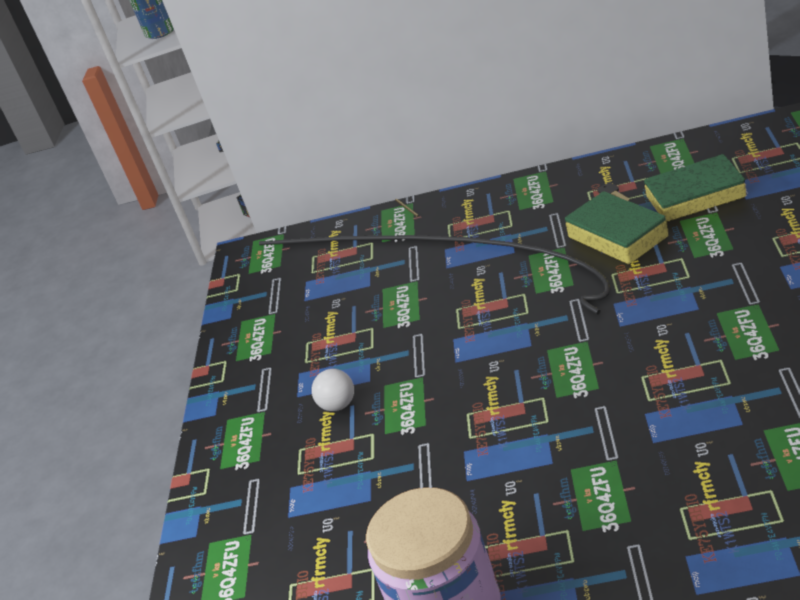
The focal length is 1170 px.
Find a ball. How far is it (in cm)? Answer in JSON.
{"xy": [333, 390], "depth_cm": 116.9}
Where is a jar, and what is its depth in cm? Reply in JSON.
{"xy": [429, 549], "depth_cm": 87.2}
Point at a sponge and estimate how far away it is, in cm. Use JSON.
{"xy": [616, 227], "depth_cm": 127.4}
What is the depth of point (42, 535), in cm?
217.3
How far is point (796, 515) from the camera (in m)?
0.943
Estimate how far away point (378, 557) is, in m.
0.879
